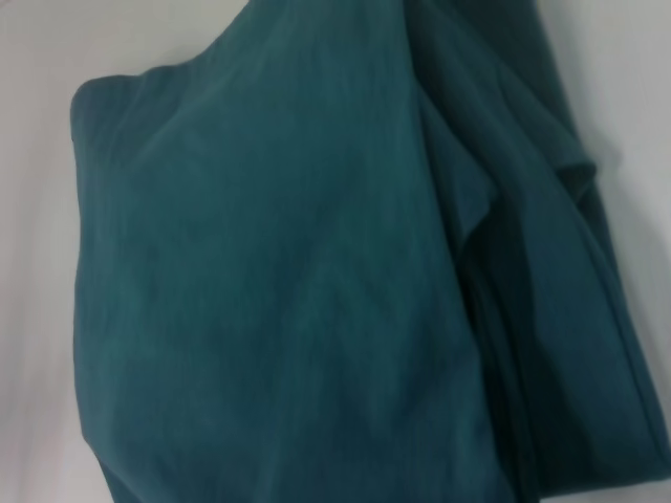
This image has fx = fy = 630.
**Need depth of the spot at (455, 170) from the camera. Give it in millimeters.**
232 mm.

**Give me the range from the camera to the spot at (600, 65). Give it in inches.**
8.9 in.

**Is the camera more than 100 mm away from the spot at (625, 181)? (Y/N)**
Y.

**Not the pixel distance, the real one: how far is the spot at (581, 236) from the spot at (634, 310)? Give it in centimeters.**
3.0 cm.

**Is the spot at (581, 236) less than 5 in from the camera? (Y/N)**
N.

